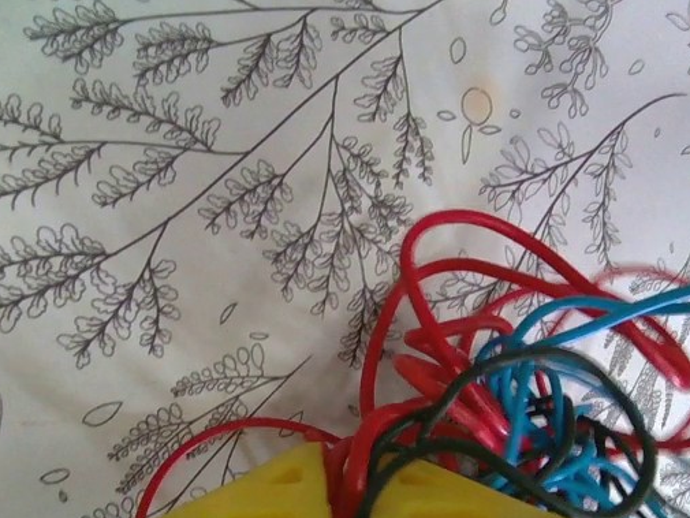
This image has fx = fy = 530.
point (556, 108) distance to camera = 5.6 inches
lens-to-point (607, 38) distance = 5.9 inches
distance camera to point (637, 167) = 6.0 inches
